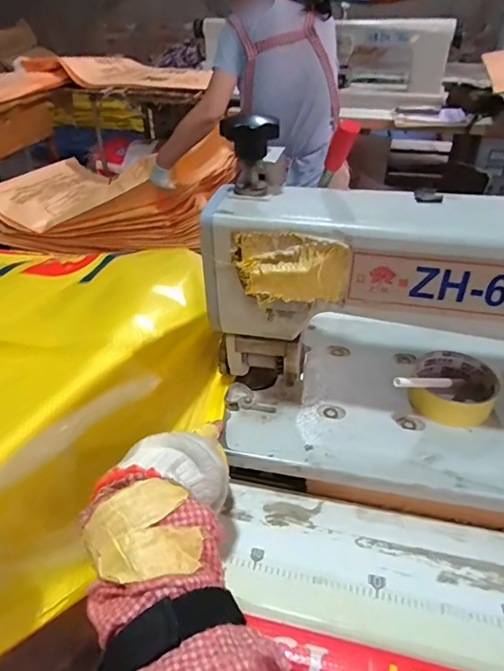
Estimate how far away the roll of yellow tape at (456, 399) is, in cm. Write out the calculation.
Edges: (414, 372), (496, 398)
Actual size ~ 8.7 cm
Size in the image = sqrt((496 - 414)**2 + (398 - 372)**2) = 86 px
Focal length ~ 450 px
Distance = focal length * actual size / size in the image = 450 * 8.7 / 86 = 45.5 cm
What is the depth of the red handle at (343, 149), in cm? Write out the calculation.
Edges: (353, 120), (328, 171)
Actual size ~ 4.6 cm
Size in the image = sqrt((353 - 328)**2 + (171 - 120)**2) = 57 px
Distance = focal length * actual size / size in the image = 450 * 4.6 / 57 = 36.3 cm
